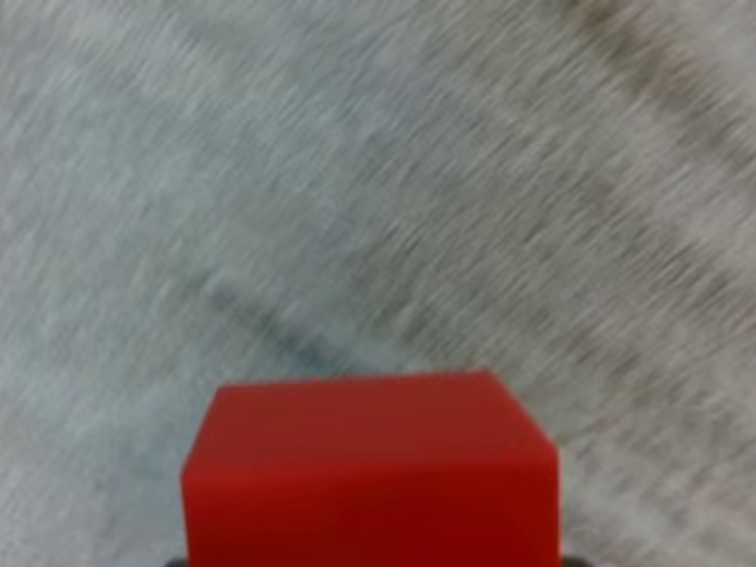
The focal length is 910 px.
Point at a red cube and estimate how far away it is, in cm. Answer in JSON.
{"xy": [374, 516], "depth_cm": 10.0}
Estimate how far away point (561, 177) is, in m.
0.246
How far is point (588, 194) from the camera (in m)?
0.247
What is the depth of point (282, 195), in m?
0.248
